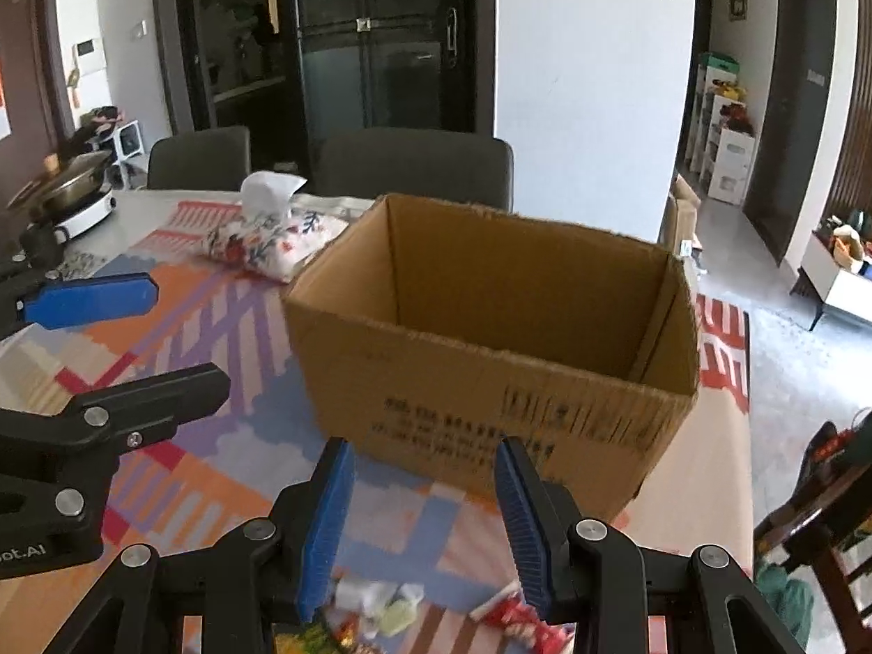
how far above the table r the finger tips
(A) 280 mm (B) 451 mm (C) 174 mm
(C) 174 mm
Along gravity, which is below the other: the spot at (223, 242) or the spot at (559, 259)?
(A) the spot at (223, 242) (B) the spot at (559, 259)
(A) the spot at (223, 242)
